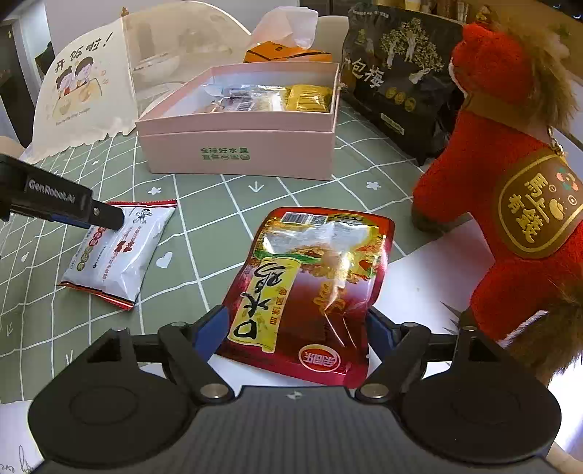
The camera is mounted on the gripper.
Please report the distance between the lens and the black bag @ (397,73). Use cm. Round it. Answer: 25
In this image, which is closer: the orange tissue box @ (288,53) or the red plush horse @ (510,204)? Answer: red plush horse
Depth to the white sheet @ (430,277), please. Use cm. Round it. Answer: 17
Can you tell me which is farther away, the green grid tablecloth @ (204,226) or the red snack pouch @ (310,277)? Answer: green grid tablecloth
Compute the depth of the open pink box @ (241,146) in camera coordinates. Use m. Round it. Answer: 0.23
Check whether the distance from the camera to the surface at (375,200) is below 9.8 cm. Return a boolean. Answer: False
